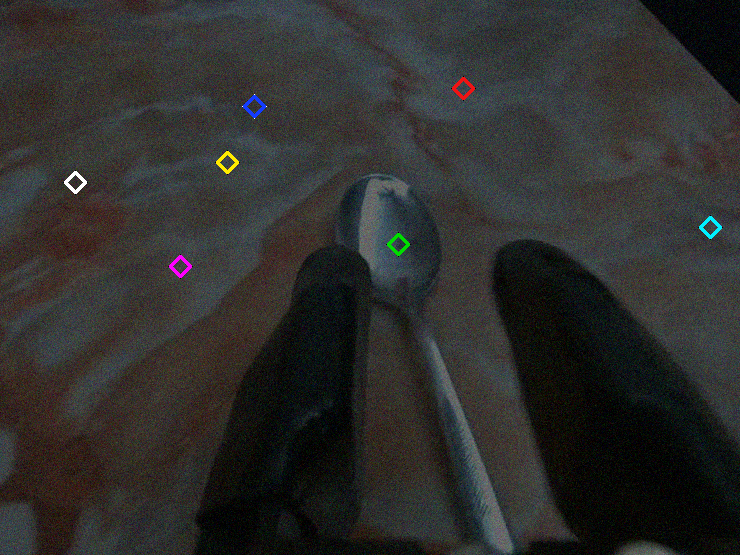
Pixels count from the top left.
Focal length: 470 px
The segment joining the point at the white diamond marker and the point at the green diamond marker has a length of 0.170 m.
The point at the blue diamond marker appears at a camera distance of 0.266 m.
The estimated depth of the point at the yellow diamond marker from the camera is 0.232 m.
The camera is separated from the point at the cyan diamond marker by 0.184 m.
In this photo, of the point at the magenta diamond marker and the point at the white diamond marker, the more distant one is the point at the white diamond marker.
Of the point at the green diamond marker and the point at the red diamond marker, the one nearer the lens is the point at the green diamond marker.
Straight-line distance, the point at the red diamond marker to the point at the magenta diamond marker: 0.183 m.
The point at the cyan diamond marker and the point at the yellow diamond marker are 0.216 m apart.
